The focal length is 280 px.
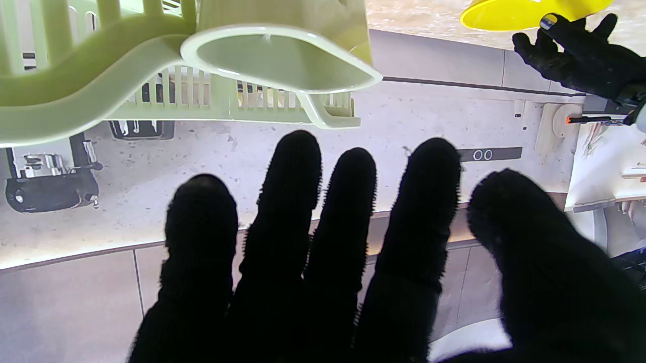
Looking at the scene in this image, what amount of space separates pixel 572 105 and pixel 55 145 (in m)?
1.346

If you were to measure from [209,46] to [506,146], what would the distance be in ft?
3.131

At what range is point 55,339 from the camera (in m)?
0.488

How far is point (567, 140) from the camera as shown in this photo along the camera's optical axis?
92.2 centimetres

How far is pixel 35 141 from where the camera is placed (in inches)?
3.97

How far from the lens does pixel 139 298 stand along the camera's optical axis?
535 millimetres

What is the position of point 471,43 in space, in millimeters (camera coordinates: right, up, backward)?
(381, 329, -656)

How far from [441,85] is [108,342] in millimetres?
924

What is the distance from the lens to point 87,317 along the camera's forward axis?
50.3 centimetres

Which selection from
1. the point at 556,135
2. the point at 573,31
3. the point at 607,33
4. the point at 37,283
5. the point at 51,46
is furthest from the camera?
the point at 556,135

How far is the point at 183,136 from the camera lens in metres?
0.491

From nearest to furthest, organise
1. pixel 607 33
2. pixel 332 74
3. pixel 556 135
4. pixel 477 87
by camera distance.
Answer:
pixel 332 74
pixel 607 33
pixel 477 87
pixel 556 135

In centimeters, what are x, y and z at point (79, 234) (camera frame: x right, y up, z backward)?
(-39.1, -9.2, -46.0)

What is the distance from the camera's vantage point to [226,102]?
46.6 centimetres

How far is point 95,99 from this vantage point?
109 mm

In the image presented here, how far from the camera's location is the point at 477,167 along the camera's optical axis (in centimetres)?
80.9

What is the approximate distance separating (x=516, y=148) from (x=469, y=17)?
0.664 metres

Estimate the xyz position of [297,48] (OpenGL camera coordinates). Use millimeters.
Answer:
(-11, 101, -211)

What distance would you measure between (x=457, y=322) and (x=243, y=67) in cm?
109.0

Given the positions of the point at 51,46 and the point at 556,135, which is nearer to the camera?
the point at 51,46

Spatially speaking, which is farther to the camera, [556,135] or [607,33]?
[556,135]

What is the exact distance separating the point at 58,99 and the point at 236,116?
372 mm

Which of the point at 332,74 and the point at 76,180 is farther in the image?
the point at 76,180
